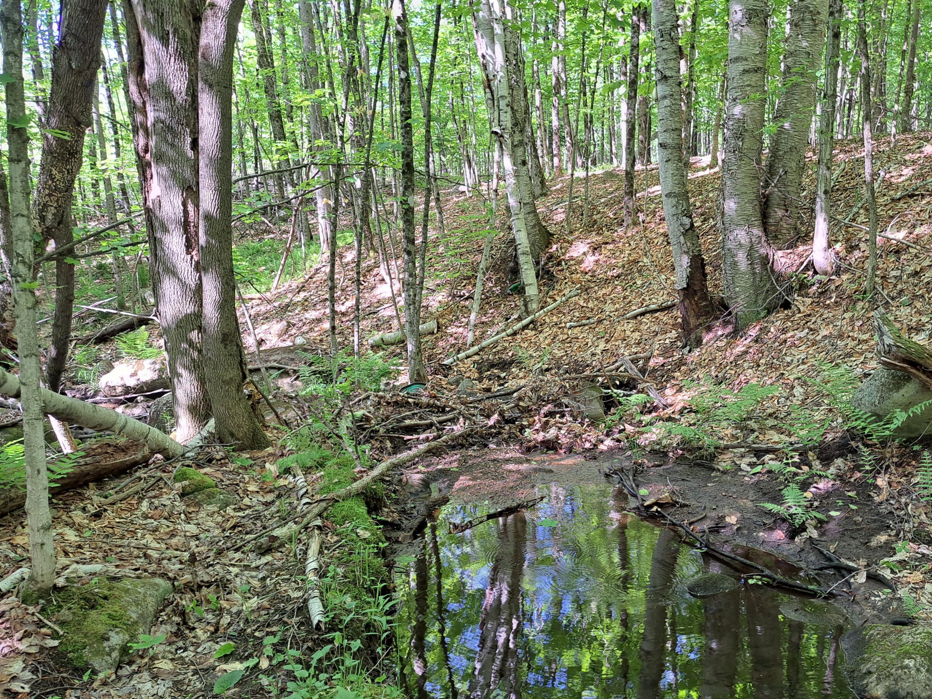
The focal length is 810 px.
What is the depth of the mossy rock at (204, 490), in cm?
415.0
